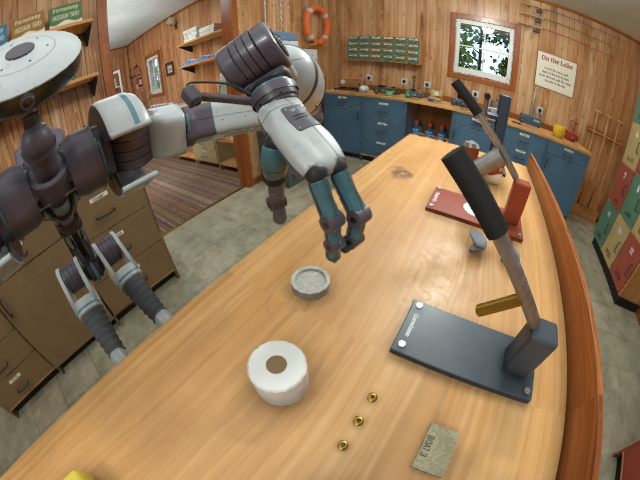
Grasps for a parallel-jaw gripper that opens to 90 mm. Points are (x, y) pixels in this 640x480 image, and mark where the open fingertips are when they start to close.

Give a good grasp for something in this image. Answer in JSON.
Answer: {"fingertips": [[244, 386], [315, 365]]}

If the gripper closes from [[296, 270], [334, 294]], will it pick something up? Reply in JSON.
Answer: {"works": true}

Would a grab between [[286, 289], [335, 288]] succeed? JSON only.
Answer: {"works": true}

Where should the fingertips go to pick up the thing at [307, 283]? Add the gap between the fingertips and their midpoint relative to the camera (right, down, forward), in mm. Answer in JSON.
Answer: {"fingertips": [[284, 286], [336, 283]], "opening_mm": 84, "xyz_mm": [-15, 73, 436]}

